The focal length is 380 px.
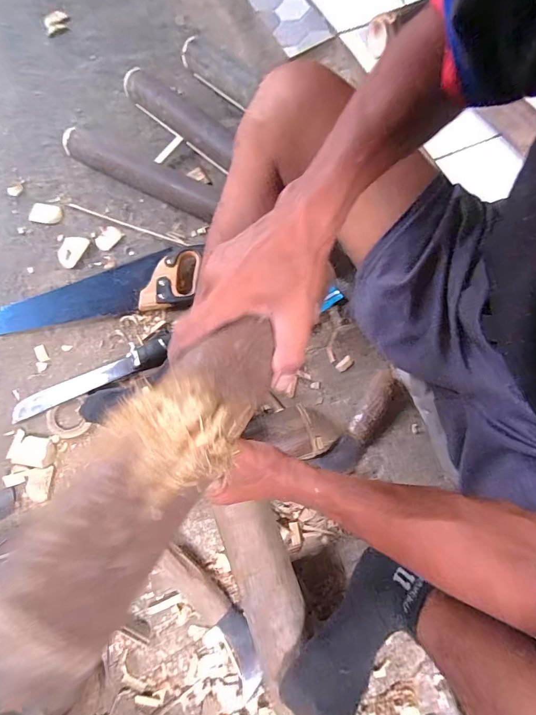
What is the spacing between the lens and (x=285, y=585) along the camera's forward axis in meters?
0.468

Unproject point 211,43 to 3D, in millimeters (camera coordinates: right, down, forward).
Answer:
(-135, -750, 940)

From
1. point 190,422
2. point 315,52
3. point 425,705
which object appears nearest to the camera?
point 190,422

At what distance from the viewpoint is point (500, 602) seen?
0.267 meters

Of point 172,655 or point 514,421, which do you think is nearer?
point 514,421

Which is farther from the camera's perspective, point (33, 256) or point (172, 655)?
point (33, 256)

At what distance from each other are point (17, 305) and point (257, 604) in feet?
2.116

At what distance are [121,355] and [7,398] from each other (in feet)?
0.670

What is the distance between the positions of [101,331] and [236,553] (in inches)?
17.84

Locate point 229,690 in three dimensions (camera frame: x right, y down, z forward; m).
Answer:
(-0.052, 0.448, 0.502)

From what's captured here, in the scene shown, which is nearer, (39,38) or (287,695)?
(287,695)

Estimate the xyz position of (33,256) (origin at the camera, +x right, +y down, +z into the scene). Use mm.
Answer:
(-460, -195, 757)

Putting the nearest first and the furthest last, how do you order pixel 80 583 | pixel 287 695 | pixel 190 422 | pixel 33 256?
1. pixel 80 583
2. pixel 190 422
3. pixel 287 695
4. pixel 33 256

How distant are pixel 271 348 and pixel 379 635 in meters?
0.394

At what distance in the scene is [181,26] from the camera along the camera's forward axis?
0.978m

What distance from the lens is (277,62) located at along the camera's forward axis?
2.960 ft

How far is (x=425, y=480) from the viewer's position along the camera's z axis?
23.61 inches

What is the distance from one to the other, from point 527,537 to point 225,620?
434 mm

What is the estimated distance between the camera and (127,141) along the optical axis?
83.1cm

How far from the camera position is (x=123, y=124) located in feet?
2.859

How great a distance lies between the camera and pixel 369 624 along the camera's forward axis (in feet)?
1.473

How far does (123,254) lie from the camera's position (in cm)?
75.9

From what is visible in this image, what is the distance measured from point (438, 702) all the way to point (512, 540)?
40.3 cm
